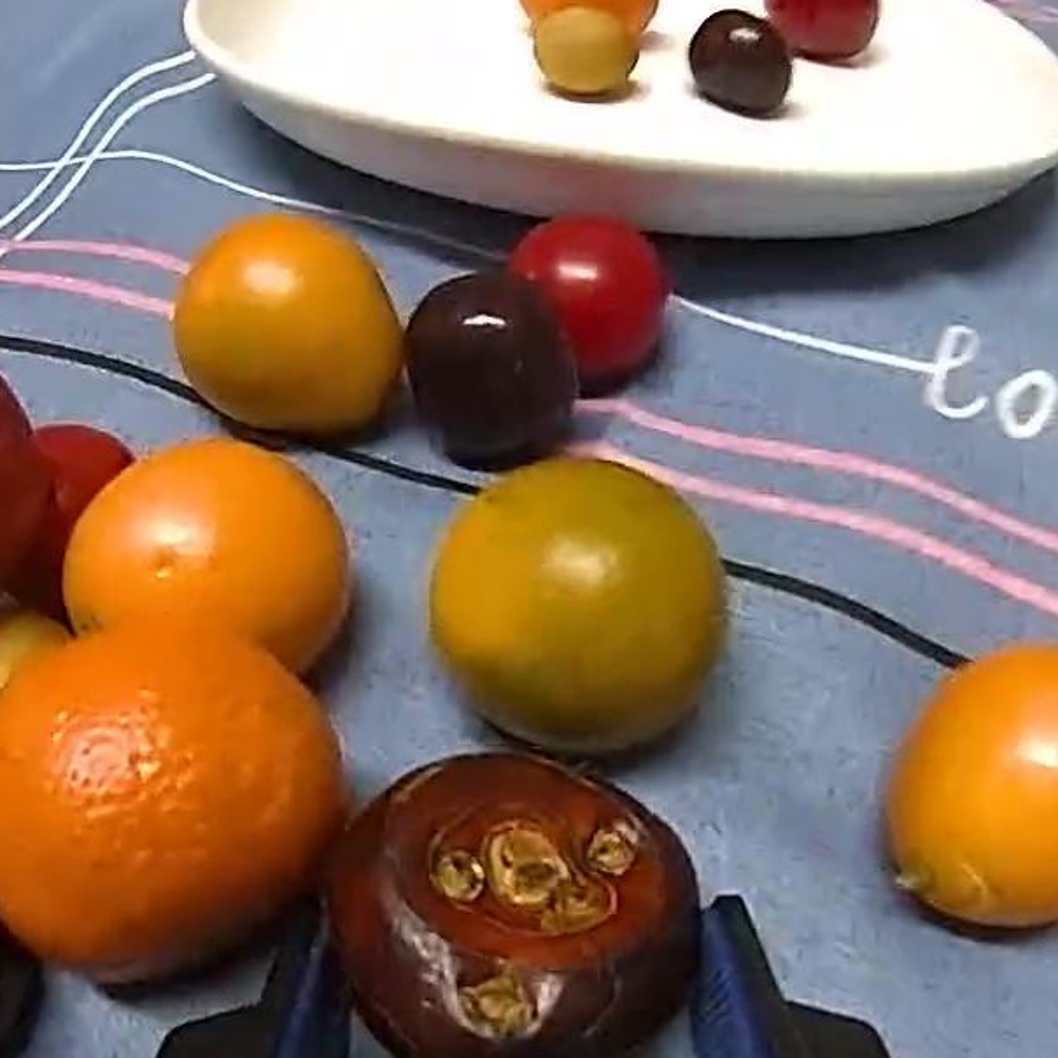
> To centre the small orange fruit @ column 1034, row 785, which direction would be counterproductive to pan, right or left?
Left.
> Which side edge of the image does the small orange fruit @ column 1034, row 785 fail to be nearer to than the dark mangosteen, right or left?
Left.
